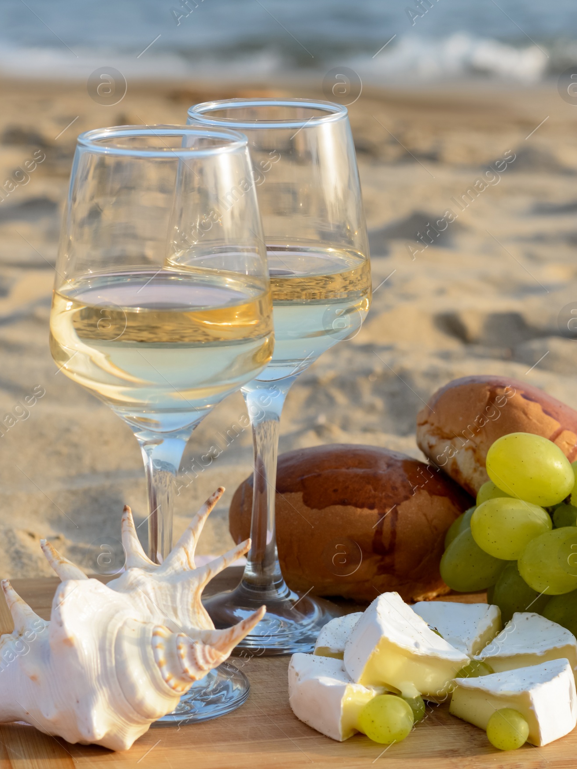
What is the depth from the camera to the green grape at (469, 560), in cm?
102.9
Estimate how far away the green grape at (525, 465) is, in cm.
100.1
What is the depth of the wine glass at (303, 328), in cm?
98.3
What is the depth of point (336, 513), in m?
1.066
